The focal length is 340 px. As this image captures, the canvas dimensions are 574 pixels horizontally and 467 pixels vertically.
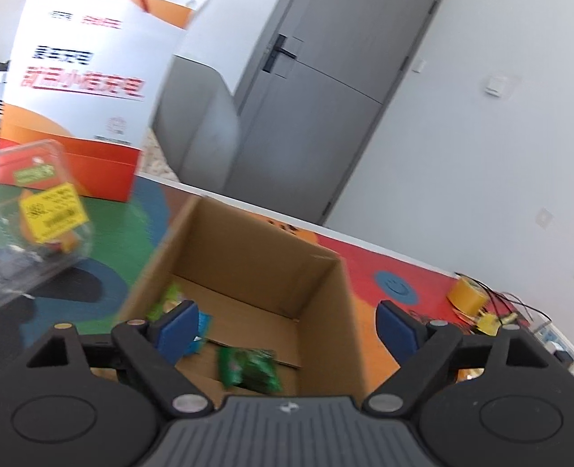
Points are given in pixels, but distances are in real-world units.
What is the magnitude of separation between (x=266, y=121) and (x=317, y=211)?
0.71m

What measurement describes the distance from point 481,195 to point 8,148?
4.286 feet

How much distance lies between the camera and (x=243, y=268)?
0.33m

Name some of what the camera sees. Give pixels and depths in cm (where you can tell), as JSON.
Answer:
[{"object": "blue packet", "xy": [202, 325]}, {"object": "open cardboard box", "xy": [256, 248], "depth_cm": 31.8}, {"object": "clear plastic clamshell", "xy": [1, 239]}, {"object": "green snack packet", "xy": [249, 368], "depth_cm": 25.0}]

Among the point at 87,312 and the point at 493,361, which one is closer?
the point at 493,361

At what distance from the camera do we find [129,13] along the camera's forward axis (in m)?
0.28

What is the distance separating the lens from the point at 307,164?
6.773 feet

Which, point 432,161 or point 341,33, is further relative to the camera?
point 341,33

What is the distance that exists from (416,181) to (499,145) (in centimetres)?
49.2

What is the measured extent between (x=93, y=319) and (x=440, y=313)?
1.768 ft

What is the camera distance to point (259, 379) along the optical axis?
0.25 metres

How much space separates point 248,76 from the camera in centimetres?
171.9

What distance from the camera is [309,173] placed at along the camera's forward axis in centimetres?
209.8

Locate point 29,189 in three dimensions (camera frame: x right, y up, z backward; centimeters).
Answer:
(-22.0, 3.7, -22.1)

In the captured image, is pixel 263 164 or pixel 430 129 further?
pixel 263 164

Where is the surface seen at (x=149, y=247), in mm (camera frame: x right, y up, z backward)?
(-161, -17, -368)

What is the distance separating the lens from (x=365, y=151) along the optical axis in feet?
6.66

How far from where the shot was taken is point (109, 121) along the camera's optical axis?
344mm
